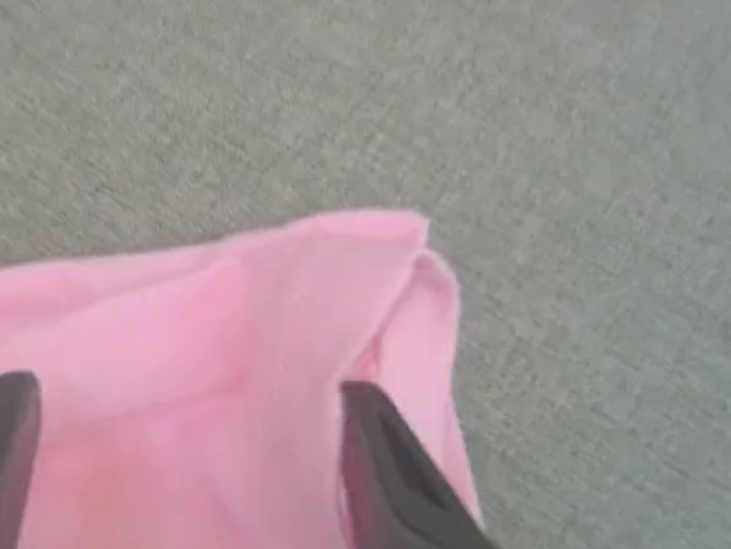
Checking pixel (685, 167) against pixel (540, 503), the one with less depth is pixel (540, 503).
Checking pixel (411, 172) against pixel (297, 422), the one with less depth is pixel (297, 422).
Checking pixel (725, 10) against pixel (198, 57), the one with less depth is pixel (198, 57).
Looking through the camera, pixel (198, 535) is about 12.8 centimeters away.
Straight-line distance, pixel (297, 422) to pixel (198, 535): 2.6 centimeters.
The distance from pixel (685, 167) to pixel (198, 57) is 10.4 centimeters.
